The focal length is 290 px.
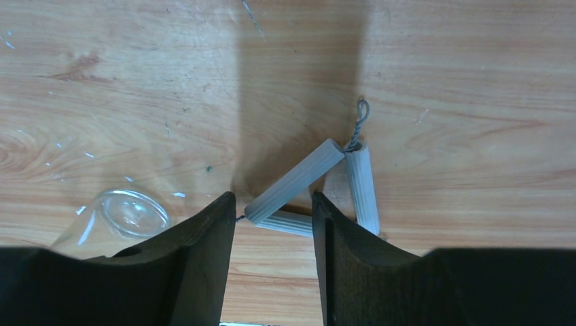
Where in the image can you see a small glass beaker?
(129, 214)

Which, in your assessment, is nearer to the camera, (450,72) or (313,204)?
(450,72)

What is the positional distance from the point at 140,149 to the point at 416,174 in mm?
132

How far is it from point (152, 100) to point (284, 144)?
6.0cm

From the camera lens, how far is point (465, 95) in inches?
4.54

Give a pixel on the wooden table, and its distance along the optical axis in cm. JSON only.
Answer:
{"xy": [441, 81], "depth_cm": 11.3}

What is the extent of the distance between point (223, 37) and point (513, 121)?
12.2 centimetres

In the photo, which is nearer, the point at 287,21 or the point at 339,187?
the point at 287,21

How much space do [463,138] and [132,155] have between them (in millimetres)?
153

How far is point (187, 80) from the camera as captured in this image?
4.63 inches

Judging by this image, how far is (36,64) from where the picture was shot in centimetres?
11.7

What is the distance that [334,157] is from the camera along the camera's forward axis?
13.0 centimetres

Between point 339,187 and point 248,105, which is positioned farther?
point 339,187

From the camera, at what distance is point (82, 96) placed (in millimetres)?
124

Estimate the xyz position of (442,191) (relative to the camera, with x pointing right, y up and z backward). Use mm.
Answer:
(78, -15, -144)

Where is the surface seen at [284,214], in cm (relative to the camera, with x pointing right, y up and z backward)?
(0.0, -2.9, -15.6)

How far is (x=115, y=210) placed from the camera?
0.16 meters

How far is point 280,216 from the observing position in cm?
15.6

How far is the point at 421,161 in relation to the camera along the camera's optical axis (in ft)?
0.44
